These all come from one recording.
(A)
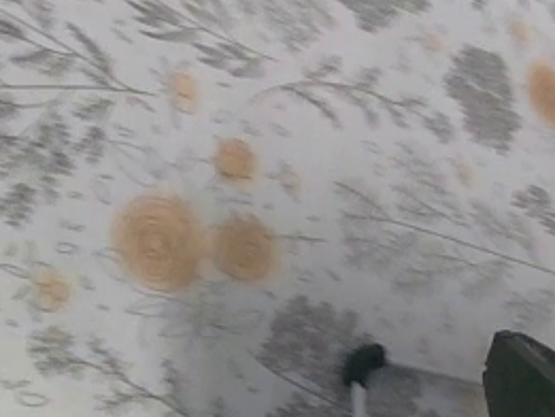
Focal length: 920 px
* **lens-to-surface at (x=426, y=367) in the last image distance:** 17.0 inches
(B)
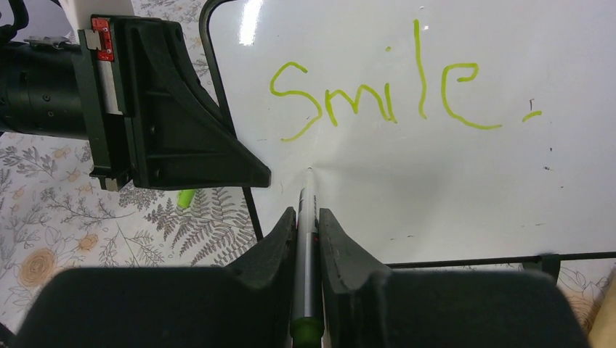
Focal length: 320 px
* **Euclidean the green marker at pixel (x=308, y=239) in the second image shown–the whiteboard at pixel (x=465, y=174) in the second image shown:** 5.5 inches
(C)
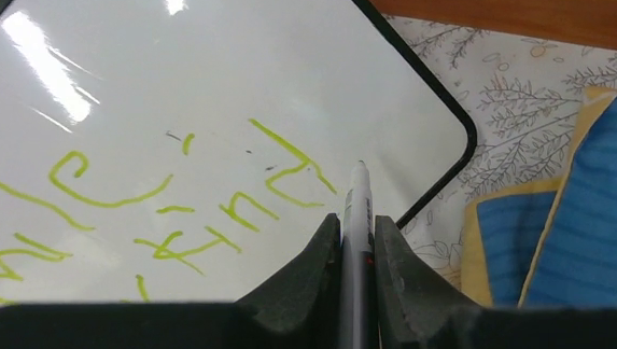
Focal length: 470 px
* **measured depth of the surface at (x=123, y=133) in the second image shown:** 7.6 inches
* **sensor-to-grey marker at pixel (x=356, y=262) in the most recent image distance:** 4.5 inches
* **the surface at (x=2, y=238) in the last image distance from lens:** 9.4 inches
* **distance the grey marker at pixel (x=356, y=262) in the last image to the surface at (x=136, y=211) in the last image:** 6.2 inches
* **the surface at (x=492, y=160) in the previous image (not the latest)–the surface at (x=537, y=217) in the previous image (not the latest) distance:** 2.4 inches
